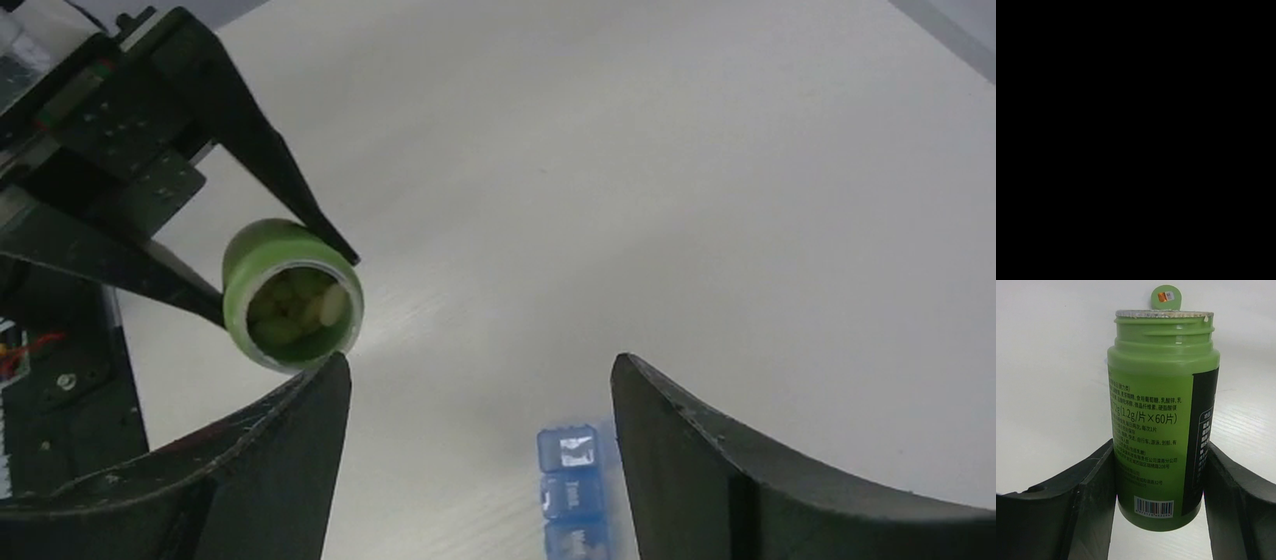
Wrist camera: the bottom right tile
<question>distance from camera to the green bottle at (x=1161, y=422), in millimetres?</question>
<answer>92 millimetres</answer>
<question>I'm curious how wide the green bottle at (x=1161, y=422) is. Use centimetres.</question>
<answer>4.4 centimetres</answer>
